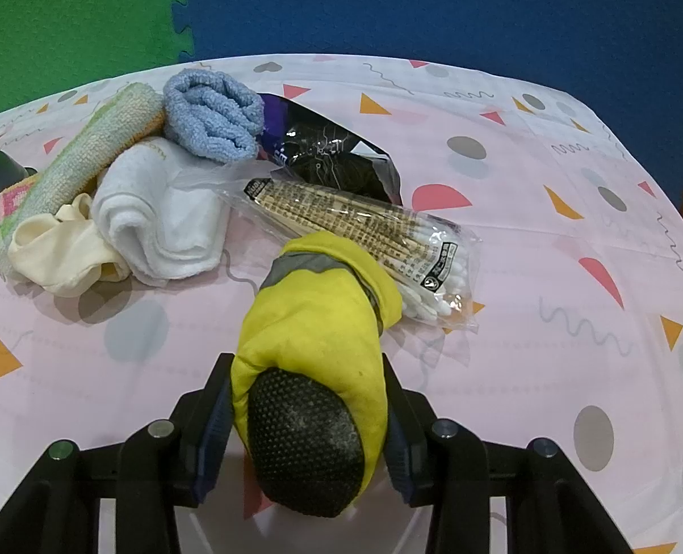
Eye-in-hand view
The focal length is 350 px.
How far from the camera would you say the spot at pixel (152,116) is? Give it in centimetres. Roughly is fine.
Roughly 14 cm.
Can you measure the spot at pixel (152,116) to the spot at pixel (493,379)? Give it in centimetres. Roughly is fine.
Around 19 cm, point to point.
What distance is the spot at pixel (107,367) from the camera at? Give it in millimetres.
The spot at pixel (107,367) sits about 117 mm away.
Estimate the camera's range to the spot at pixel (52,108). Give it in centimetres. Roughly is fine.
The camera is 30 cm from the spot at pixel (52,108).
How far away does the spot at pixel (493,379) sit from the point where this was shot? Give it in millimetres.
Somewhere near 128 mm.
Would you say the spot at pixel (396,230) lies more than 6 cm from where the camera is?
Yep.
